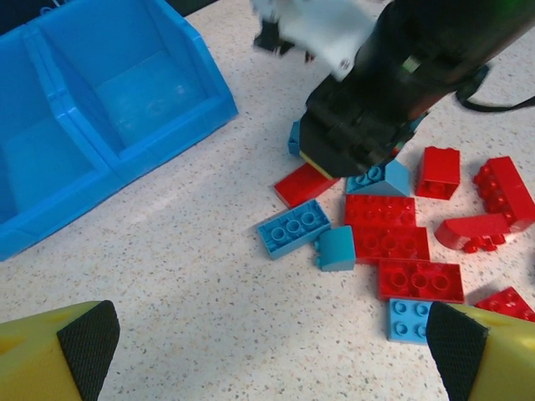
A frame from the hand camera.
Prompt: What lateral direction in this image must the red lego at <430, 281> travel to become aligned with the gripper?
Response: Left

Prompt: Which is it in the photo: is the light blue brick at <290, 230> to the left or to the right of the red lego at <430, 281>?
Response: Left

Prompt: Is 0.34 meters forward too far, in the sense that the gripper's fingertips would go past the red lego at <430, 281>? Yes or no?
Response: Yes

